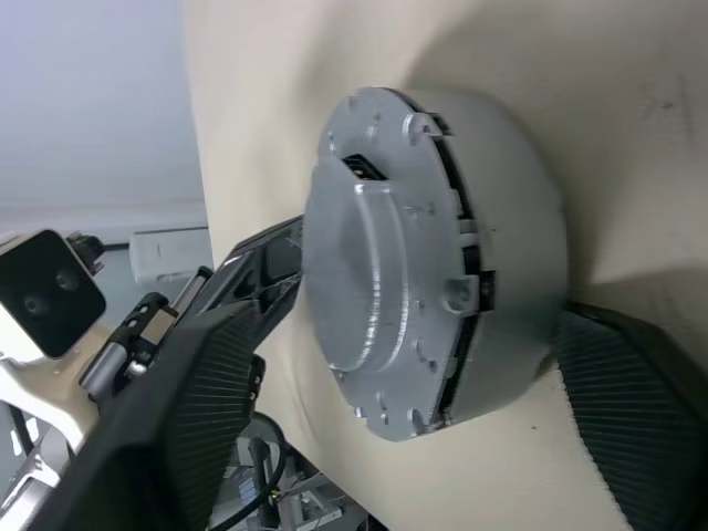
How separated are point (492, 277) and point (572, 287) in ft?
0.071

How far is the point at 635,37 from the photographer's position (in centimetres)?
8.0

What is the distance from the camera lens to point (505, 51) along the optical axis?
10.5 centimetres

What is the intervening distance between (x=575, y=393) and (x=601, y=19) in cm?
7.3

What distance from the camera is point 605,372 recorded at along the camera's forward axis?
0.245 feet

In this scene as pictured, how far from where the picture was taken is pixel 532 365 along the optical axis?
93mm

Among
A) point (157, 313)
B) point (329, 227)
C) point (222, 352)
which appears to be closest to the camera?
point (222, 352)

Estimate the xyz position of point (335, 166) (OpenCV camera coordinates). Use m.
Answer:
(-0.003, -0.023, 0.104)

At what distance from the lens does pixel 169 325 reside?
0.171 meters

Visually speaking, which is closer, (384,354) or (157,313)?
(384,354)

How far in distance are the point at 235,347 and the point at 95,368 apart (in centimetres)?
10.0

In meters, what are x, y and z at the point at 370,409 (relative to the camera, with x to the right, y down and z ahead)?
(0.005, 0.038, 0.114)

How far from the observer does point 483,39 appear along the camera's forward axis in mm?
110

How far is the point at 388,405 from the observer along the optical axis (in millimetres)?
106

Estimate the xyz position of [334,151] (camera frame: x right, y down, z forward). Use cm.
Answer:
(-0.4, -3.1, 11.6)

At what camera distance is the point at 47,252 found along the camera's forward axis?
6.32 inches

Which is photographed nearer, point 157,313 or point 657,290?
point 657,290

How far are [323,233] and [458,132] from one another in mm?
50

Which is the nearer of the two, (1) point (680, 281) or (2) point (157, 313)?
(1) point (680, 281)

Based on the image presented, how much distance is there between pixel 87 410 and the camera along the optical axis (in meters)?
0.156

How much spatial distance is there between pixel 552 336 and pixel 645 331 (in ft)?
0.060

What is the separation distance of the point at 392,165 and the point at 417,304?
0.030 metres

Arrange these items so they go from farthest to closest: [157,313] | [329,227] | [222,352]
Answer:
[157,313] > [329,227] > [222,352]
